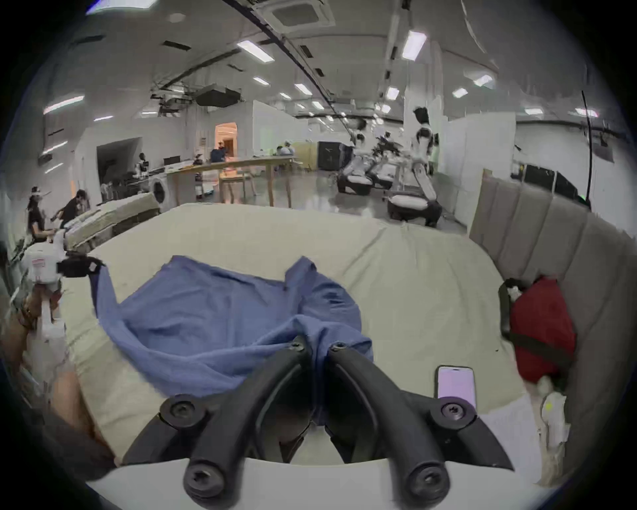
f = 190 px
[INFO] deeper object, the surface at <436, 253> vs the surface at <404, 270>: the surface at <436, 253>
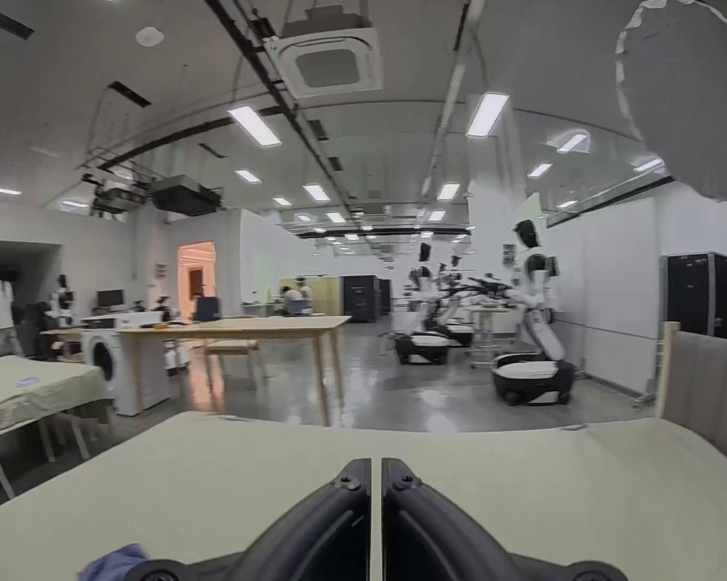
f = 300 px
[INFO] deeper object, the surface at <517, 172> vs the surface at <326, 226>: the surface at <326, 226>
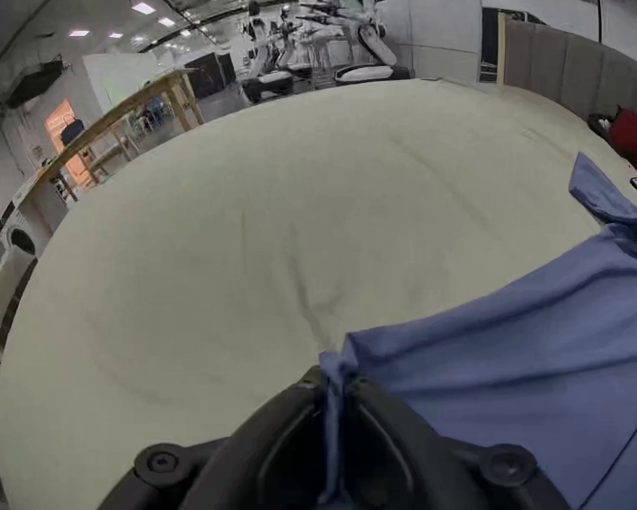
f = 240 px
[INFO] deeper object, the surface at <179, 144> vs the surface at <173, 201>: the surface at <179, 144>
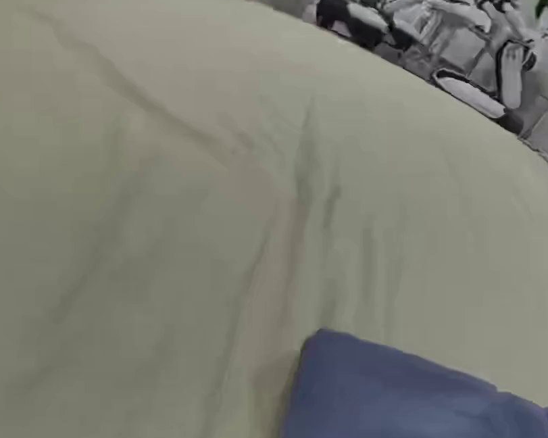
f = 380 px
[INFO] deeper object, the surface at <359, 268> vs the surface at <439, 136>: the surface at <439, 136>
